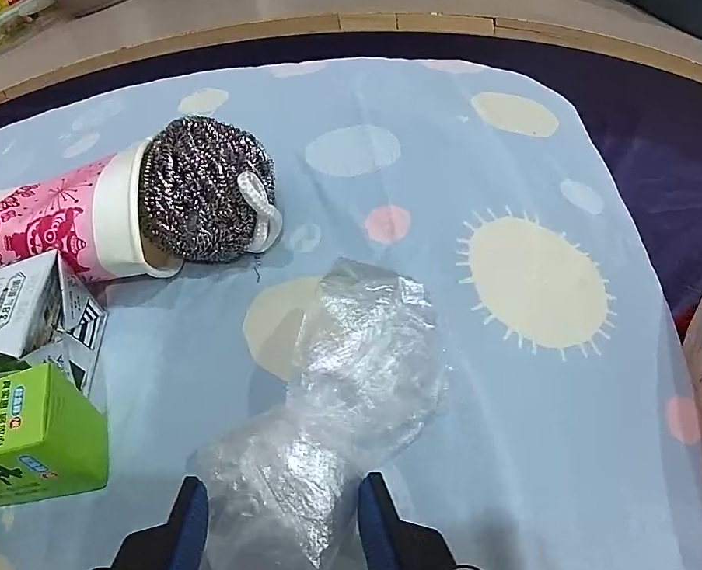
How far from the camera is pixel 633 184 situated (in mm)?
476

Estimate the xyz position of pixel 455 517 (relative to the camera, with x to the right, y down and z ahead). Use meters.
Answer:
(0.031, 0.064, 0.122)

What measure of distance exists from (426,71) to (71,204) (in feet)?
0.814

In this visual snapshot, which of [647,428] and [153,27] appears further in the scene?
[153,27]

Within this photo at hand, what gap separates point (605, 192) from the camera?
0.734 feet

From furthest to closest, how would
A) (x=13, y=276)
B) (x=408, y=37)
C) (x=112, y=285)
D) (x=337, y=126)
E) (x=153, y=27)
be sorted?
(x=153, y=27), (x=408, y=37), (x=337, y=126), (x=112, y=285), (x=13, y=276)

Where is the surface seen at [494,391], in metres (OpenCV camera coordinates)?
(0.047, 0.032, 0.148)

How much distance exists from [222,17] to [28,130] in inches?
7.70

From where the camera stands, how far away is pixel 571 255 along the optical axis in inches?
7.43

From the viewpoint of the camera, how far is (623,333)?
16.4 cm

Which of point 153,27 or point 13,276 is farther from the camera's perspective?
point 153,27

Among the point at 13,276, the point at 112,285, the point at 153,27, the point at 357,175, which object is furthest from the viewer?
the point at 153,27

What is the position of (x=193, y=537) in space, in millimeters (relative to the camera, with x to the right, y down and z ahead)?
(-33, 53, 88)

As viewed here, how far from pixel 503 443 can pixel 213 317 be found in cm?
11.1

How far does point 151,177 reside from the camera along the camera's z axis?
165 millimetres

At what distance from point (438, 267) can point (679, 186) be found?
0.468 meters

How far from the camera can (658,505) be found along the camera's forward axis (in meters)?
0.120

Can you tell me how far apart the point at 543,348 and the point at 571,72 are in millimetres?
346

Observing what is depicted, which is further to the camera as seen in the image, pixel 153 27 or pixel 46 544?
pixel 153 27

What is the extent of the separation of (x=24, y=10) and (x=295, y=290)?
2.444ft

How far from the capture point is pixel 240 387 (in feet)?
0.503

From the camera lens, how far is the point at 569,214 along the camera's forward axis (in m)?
0.207

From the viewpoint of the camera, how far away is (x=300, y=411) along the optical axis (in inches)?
4.94
